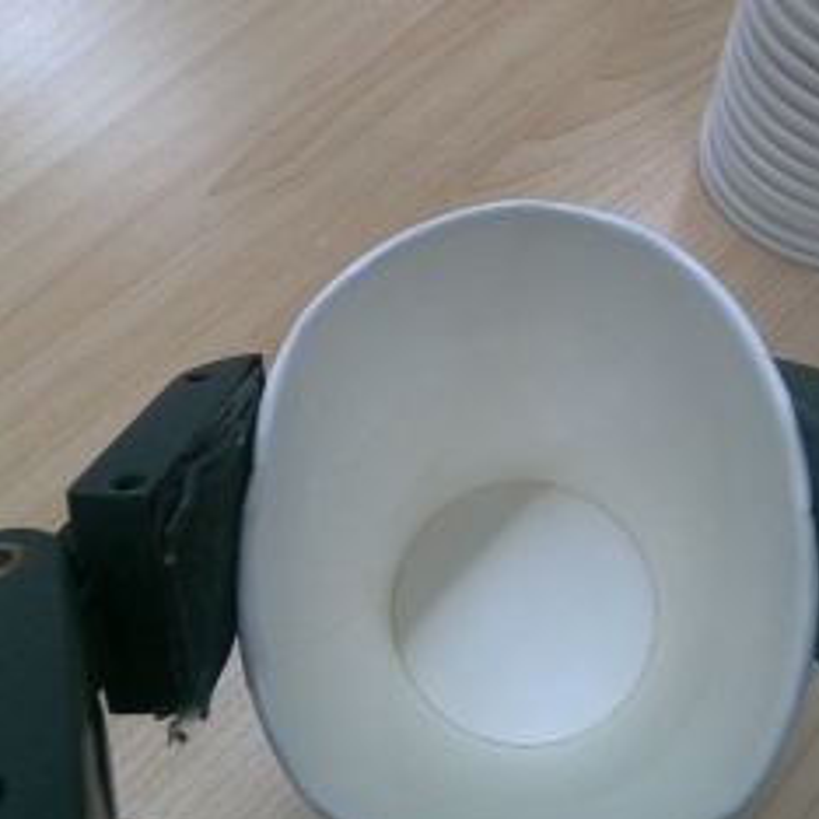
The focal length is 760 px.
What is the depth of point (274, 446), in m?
0.088
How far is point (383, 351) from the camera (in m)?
0.101
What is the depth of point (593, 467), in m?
0.136
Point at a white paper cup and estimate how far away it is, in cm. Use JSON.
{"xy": [533, 579], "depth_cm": 14.5}
